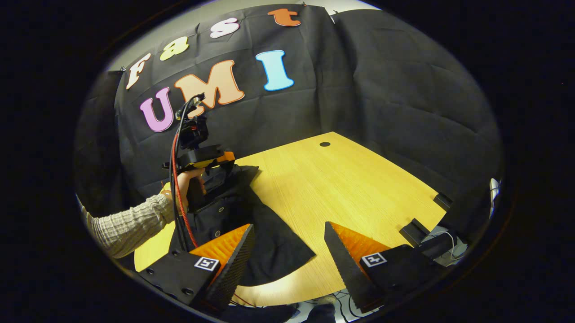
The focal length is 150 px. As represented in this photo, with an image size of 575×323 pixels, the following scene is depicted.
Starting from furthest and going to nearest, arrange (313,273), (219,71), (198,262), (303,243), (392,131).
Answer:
(392,131) → (219,71) → (303,243) → (313,273) → (198,262)

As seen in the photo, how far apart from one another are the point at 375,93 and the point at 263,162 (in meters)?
0.769

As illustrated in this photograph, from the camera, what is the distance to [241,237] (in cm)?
11.5

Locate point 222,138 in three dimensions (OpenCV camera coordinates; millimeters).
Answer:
(-327, -220, 709)

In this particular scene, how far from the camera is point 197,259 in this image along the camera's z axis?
67 mm

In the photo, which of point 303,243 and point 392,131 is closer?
point 303,243

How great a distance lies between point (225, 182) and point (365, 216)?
46.9cm

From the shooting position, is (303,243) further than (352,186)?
No

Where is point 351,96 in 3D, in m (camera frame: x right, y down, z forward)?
(0.391, -0.528, 0.694)

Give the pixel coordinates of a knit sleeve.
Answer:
(130, 221)

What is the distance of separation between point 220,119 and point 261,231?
2.087 feet

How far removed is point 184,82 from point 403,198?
1.064m

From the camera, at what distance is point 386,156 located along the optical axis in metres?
0.775

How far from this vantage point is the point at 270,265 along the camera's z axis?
251 millimetres

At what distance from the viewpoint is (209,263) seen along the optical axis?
66 millimetres

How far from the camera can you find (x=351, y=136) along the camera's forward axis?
84.3cm

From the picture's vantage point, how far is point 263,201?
43.5 cm

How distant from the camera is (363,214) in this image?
12.46 inches
